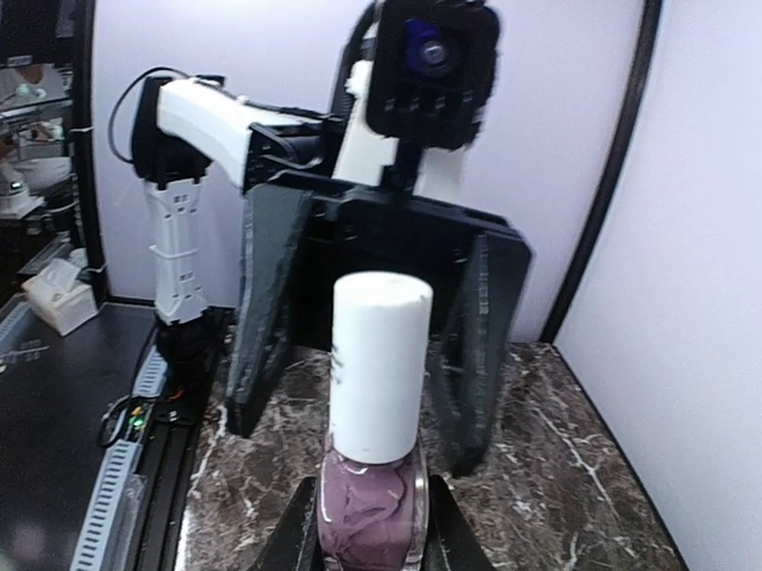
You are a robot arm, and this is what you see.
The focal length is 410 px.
Across, is the white cylindrical cap located at x=382, y=308 bigger than 3cm? Write 1 for yes and 0 for no. 0
Where along the depth axis is the white cylindrical cap located at x=382, y=308, counting from the camera? Measure in cm. 6cm
how far is it the white cylindrical cap located at x=382, y=308 to the bottle located at x=374, y=482
Measure in cm. 3cm
